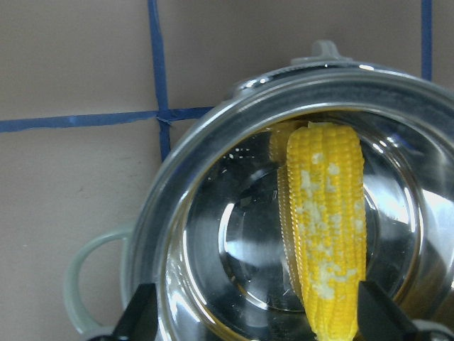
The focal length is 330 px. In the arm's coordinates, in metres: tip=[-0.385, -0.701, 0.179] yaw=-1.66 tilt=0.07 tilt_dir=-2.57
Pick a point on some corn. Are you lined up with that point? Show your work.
Corn: at (325, 161)
Going straight down, the gripper lands at: (237, 216)
Gap right in the image ≈ 0.054 m
Gap up in the image ≈ 0.054 m
Image right, in the arm's axes = (cos(yaw), sin(yaw)) = (cos(-1.66), sin(-1.66)) = (-0.089, -0.996)
Image up, in the arm's axes = (-sin(yaw), cos(yaw)) = (0.996, -0.089)
Move = gap right · image right + gap up · image up = 0.054 · (-0.089, -0.996) + 0.054 · (0.996, -0.089) = (0.049, -0.059) m
Goal = tip + move = (-0.385, -0.701) + (0.049, -0.059) = (-0.336, -0.760) m
Length of the move = √(0.049² + (-0.059)²) = 0.077 m
Lined up (within 0.02 m)? 0.077 ≥ 0.02, so no
